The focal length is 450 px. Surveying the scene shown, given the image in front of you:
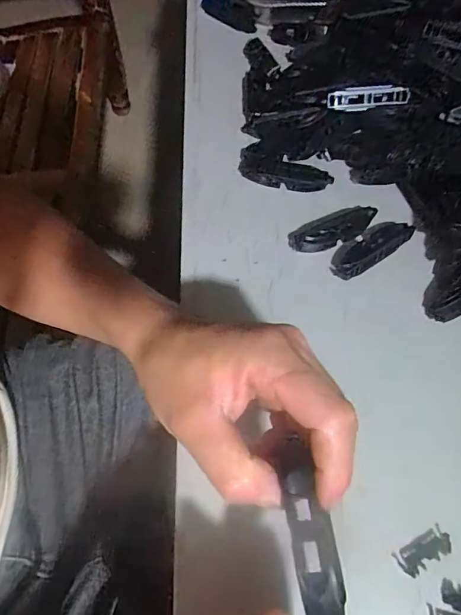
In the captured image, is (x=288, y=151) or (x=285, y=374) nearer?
(x=285, y=374)

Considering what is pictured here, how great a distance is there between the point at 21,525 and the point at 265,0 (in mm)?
585

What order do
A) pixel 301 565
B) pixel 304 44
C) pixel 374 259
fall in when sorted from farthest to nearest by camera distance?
pixel 304 44 > pixel 374 259 > pixel 301 565

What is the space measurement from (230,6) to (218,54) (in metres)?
0.072

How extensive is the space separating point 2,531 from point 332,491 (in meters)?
0.262

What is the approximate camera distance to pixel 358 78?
438 millimetres

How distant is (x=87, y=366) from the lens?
43.3 centimetres

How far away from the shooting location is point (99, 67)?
113.1 cm

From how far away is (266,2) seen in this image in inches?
20.50

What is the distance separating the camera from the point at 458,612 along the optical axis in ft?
0.875

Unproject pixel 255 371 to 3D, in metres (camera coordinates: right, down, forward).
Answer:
(0.012, 0.030, 0.214)

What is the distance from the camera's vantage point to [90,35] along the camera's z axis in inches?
43.43

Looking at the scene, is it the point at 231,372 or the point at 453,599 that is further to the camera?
the point at 453,599

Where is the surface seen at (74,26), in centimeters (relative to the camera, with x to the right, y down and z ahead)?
(-33.8, -61.0, 98.4)

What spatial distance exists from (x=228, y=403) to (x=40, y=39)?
1054 mm

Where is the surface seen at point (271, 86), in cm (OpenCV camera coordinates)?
(4.2, -23.0, 47.0)

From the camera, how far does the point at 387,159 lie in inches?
15.92

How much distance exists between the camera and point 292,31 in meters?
0.520

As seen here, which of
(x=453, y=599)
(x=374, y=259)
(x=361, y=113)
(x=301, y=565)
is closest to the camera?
(x=301, y=565)

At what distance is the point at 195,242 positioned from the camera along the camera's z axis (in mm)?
399

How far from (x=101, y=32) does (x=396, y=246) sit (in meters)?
1.055

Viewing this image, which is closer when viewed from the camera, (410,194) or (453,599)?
(453,599)

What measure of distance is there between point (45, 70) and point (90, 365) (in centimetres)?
84.7
